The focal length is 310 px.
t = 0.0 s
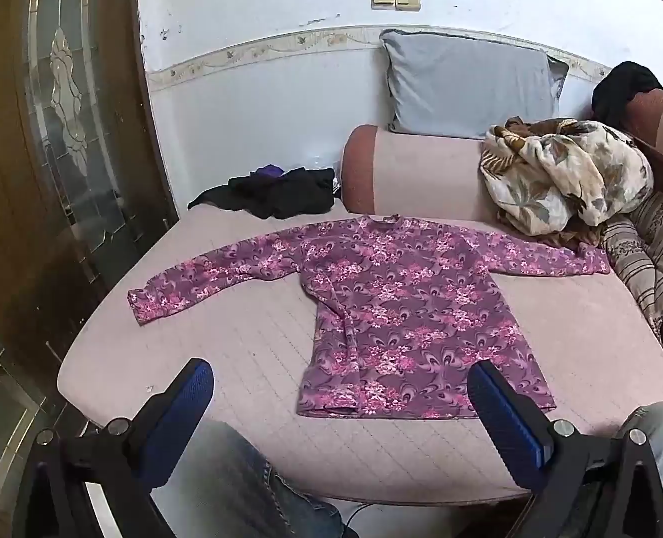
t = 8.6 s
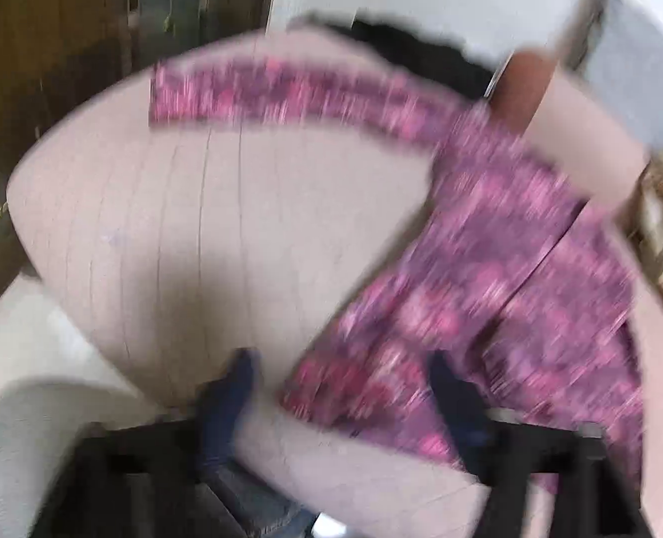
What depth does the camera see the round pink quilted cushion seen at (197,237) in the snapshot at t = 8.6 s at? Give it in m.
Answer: about 0.259 m
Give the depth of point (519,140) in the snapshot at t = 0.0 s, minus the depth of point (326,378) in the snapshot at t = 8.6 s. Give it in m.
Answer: 0.453 m
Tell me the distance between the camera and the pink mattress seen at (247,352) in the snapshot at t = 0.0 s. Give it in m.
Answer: about 0.497 m
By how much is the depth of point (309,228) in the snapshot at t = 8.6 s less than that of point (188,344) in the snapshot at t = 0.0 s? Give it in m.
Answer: 0.229 m
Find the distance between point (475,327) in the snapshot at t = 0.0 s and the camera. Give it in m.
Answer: about 0.468 m
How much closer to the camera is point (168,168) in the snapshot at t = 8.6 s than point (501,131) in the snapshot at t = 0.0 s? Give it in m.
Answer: 0.417 m
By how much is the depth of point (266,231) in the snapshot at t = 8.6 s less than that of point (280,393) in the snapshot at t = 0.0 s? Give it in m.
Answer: 0.152 m
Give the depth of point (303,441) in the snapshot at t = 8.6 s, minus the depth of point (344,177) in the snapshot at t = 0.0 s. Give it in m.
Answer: -0.749 m
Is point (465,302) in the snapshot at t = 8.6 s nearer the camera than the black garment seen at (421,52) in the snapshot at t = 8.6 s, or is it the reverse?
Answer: point (465,302) in the snapshot at t = 8.6 s
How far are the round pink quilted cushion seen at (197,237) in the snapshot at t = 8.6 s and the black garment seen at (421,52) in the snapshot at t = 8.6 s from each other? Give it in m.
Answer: about 0.602 m
